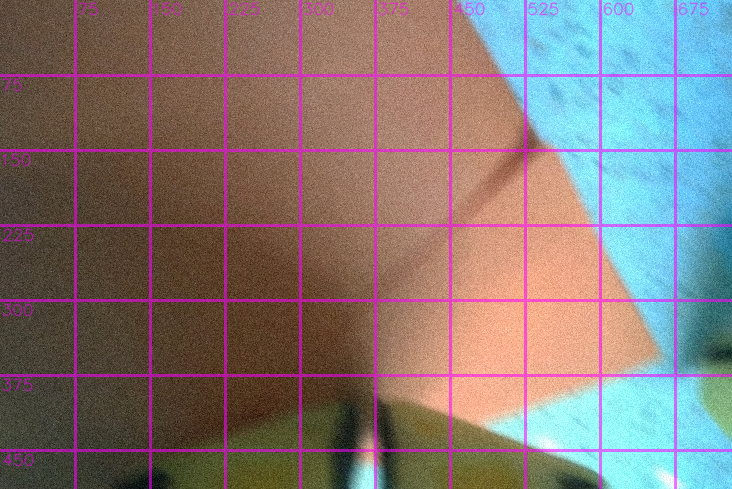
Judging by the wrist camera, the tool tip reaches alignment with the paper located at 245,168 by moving up.
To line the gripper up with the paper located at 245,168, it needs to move 0.017 meters left.
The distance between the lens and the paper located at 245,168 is 0.068 meters.
